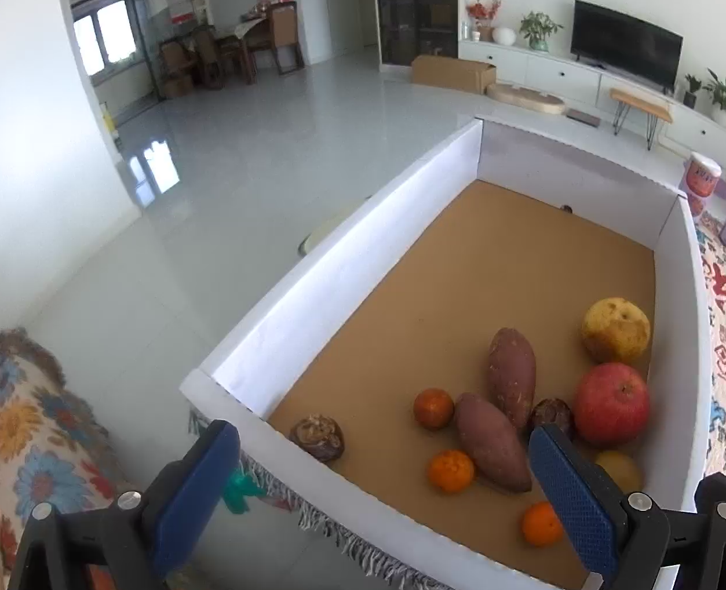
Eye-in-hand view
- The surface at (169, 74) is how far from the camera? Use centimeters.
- 364 centimeters
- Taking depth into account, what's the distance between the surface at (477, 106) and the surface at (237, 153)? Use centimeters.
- 165 centimeters
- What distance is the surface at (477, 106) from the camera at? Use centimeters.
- 219 centimeters
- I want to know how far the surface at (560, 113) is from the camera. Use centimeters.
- 210 centimeters
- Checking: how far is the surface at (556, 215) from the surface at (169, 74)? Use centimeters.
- 521 centimeters
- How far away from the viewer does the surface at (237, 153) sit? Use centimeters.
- 204 centimeters
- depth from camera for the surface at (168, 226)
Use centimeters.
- 158 centimeters
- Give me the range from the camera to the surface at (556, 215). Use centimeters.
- 43 centimeters
